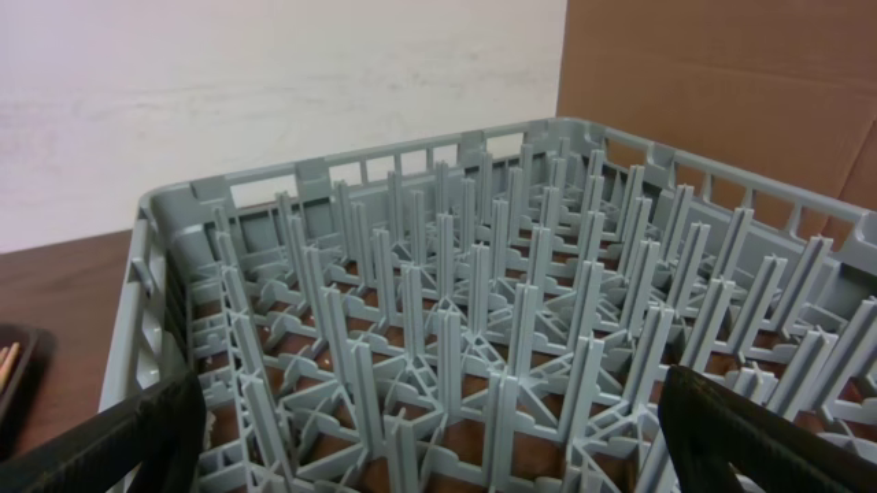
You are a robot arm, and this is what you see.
To bring the tool in line with the grey rack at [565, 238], nudge it right.
The fingertips would draw level with the grey rack after a forward move of 37.1 centimetres.
